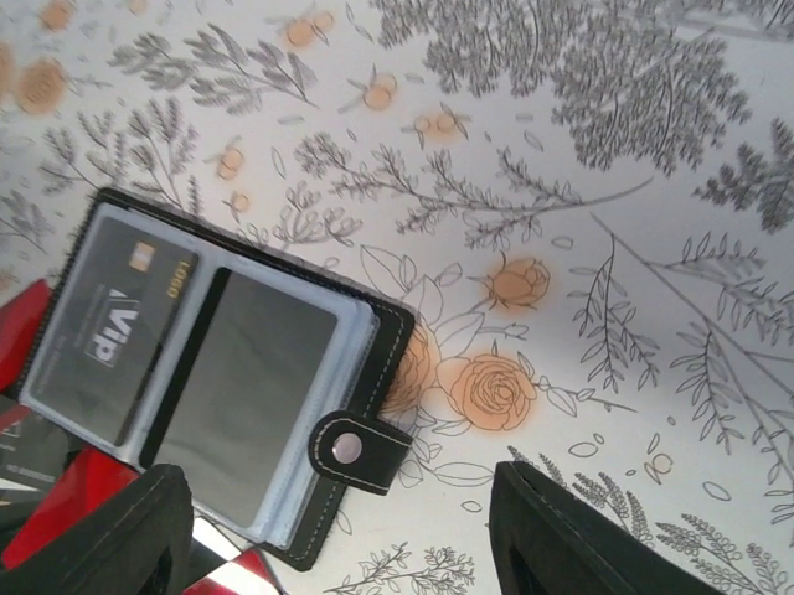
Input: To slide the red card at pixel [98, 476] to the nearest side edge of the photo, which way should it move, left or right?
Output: left
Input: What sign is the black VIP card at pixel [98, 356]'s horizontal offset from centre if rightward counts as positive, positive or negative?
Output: negative
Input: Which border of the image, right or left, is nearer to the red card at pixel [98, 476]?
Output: left
